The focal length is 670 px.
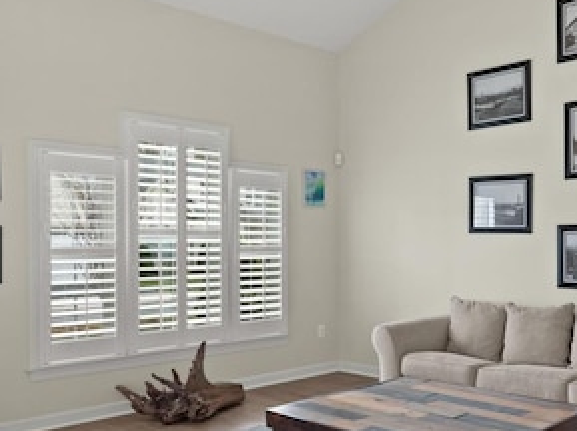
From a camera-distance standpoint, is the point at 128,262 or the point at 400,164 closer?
the point at 128,262

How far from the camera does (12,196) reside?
179 inches

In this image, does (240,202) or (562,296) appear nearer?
(562,296)

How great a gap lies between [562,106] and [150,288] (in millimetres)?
3341

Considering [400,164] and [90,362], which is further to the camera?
[400,164]

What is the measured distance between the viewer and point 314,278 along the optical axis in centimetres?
634

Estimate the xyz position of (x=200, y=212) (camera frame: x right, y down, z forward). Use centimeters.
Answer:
(-70, -2, 549)

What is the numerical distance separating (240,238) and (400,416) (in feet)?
9.51

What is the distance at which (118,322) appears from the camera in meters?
5.00

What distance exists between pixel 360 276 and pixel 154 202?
2.14 m

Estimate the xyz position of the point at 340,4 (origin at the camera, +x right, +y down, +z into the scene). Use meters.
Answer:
(0.46, -1.83, 5.87)

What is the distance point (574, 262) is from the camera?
4736mm

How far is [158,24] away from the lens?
17.4 ft

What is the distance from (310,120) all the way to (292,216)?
93cm

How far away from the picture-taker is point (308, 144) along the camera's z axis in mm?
6294

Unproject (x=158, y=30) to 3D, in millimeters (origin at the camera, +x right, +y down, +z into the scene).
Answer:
(-995, -1425, 5294)

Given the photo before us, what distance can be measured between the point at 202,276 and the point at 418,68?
2560 mm

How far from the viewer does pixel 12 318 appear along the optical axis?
454 cm

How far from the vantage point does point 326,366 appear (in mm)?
6402

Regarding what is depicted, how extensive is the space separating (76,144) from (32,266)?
2.93 ft

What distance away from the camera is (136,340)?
5.08 m
